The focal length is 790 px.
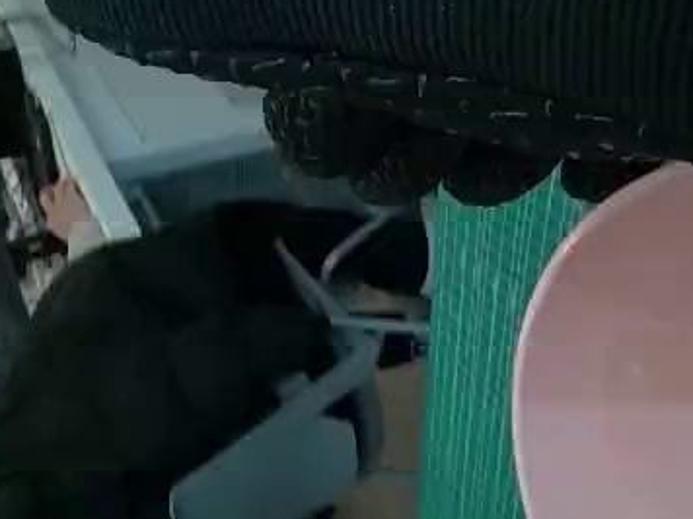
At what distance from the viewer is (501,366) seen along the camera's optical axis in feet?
1.422

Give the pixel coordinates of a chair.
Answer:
(271, 490)

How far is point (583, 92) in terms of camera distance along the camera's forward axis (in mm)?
61

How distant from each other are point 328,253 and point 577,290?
108.5 centimetres

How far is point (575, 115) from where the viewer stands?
0.063 metres

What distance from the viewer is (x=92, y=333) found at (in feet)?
3.394

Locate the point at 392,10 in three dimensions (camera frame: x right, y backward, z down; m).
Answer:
(0.004, -0.067, -0.021)

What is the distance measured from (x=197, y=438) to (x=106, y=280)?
0.820ft

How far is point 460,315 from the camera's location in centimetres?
46.4

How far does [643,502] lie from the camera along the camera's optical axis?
0.552ft

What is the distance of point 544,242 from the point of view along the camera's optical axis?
15.20 inches

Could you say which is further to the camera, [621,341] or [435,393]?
[435,393]

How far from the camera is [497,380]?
1.445ft

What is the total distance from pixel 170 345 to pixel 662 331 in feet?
3.051

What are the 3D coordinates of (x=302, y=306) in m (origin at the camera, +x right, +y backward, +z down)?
(-0.062, -1.140, 0.068)

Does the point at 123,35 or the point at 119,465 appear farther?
the point at 119,465

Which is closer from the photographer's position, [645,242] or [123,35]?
[123,35]

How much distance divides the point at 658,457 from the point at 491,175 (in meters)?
0.088
